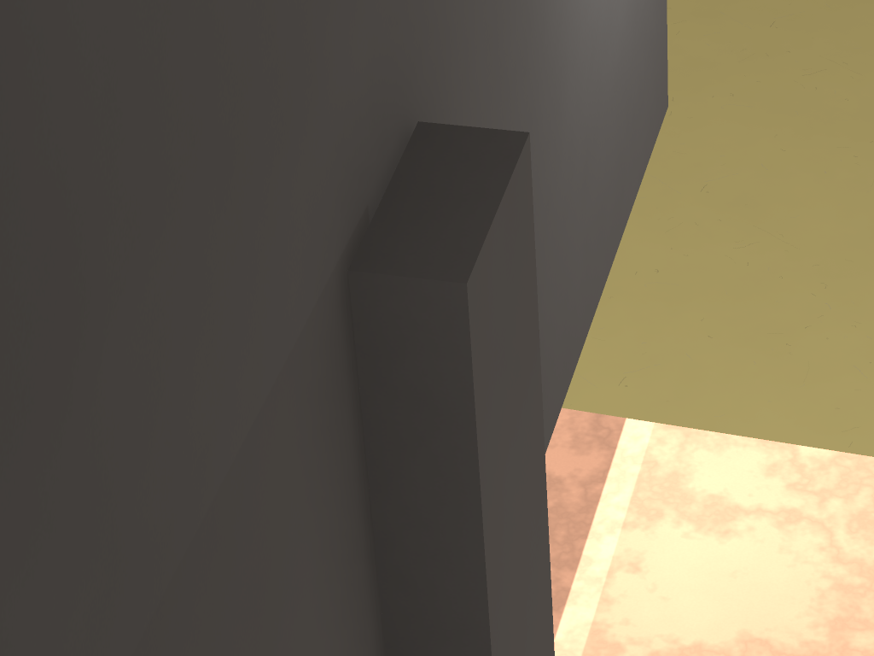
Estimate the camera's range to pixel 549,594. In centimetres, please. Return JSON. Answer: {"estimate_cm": 70}
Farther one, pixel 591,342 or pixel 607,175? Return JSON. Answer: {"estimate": "pixel 591,342"}
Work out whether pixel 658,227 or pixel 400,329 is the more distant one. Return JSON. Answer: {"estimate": "pixel 658,227"}
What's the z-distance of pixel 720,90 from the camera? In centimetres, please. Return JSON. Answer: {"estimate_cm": 248}
